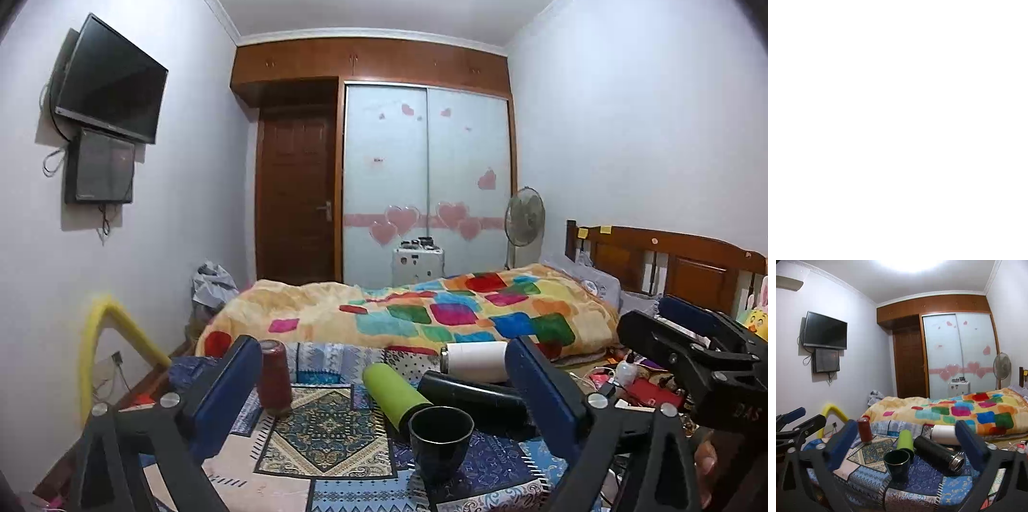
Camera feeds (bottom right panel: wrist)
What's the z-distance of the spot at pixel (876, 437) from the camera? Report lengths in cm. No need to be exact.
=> I'd estimate 57cm.
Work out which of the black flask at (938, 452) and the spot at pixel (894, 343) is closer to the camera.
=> I'd say the black flask at (938, 452).
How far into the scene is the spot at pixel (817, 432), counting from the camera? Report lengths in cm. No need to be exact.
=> Maybe 106cm.
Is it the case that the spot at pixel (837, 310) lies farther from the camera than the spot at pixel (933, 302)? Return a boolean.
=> False
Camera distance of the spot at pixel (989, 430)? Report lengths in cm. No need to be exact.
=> 58cm from the camera.
